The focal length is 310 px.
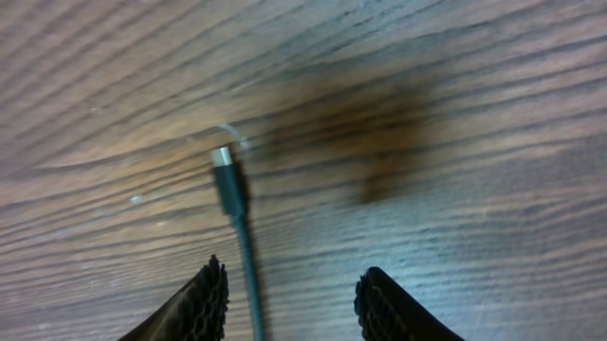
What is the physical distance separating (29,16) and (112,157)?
0.063 meters

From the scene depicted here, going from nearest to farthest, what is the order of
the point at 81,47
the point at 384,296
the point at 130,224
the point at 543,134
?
the point at 384,296 < the point at 543,134 < the point at 81,47 < the point at 130,224

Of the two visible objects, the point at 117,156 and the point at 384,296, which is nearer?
the point at 384,296

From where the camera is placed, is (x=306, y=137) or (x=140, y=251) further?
(x=140, y=251)

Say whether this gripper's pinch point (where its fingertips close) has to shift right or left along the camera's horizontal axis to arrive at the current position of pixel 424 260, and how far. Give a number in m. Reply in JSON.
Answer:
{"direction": "right", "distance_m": 0.049}

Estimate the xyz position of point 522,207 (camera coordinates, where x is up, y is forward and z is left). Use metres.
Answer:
(-0.014, 0.109, -0.079)

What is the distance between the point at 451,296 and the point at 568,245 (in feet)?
0.147

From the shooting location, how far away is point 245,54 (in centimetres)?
11.2

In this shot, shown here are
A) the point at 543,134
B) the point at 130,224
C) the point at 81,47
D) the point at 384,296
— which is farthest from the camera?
the point at 130,224

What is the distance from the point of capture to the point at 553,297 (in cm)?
11.6

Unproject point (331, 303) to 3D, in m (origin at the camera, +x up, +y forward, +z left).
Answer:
(-0.059, 0.135, -0.013)

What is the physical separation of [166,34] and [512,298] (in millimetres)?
168

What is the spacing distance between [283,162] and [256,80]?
3.2 centimetres

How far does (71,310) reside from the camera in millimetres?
167

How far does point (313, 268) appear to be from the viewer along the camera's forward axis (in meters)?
0.131

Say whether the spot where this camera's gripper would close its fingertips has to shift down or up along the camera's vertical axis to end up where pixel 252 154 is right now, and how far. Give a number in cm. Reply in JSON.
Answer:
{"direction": "up", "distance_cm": 4.0}

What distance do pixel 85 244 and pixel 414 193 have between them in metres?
0.157

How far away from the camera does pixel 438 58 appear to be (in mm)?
101

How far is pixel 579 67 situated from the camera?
94mm

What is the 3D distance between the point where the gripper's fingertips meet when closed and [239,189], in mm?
47

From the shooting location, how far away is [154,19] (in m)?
0.114

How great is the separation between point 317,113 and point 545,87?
0.074 metres

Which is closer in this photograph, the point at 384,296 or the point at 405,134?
the point at 384,296

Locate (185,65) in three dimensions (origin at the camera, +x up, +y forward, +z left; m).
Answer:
(0.039, 0.117, 0.044)

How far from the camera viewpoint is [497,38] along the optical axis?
0.096 metres

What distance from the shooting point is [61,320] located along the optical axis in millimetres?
170

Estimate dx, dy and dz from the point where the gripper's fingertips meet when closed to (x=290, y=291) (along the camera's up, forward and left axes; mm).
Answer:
(-20, 42, 4)
